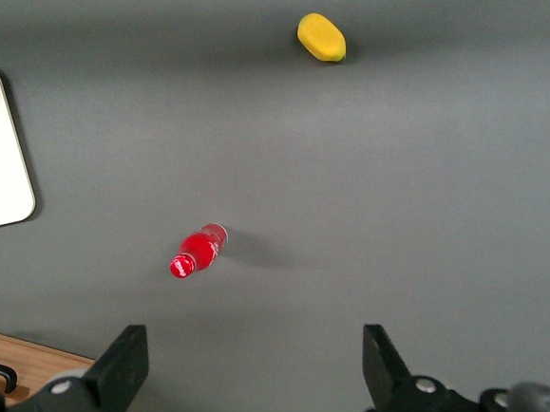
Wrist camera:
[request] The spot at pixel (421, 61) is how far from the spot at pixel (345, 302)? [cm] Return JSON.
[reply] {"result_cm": 40.1}
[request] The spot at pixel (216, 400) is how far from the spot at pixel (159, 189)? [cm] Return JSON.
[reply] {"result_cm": 39.0}
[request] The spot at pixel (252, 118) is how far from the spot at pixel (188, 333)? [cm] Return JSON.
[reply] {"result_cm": 38.4}
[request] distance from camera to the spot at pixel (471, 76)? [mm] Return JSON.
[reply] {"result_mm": 570}
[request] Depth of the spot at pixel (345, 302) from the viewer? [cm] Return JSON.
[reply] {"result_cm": 63.9}
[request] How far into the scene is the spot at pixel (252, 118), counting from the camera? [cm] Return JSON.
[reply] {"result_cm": 59.2}
